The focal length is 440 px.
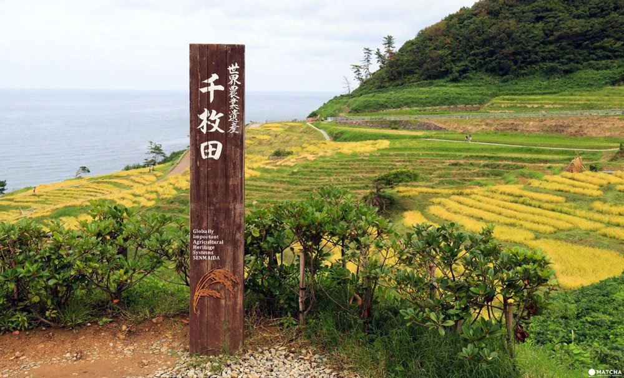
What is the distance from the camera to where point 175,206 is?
2206cm

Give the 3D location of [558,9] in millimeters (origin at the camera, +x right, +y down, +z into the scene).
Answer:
(27749, -20136, 49500)

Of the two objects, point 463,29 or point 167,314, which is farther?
point 463,29

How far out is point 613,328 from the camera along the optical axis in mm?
5496

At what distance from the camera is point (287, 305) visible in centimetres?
419

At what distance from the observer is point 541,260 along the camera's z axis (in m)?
3.18

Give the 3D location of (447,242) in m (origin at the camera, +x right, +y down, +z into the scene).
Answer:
(1.09, 0.43, 3.54)

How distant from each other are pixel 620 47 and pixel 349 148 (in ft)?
107

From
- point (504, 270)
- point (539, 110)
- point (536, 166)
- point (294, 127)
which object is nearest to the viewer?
point (504, 270)

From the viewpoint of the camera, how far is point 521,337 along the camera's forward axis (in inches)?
146

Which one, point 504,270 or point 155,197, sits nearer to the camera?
point 504,270

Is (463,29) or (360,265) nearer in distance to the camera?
(360,265)

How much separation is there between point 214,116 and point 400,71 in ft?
184

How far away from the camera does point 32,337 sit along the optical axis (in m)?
3.92

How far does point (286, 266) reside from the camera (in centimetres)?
424

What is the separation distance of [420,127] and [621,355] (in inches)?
1362

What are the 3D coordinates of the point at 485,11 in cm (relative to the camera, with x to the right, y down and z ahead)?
(2169, -2211, 5494)

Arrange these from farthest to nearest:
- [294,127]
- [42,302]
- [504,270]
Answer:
[294,127]
[42,302]
[504,270]

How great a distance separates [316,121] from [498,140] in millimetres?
23765

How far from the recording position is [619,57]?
4284 cm

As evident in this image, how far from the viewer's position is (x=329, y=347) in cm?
371

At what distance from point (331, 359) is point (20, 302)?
294 centimetres

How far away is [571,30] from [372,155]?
1274 inches
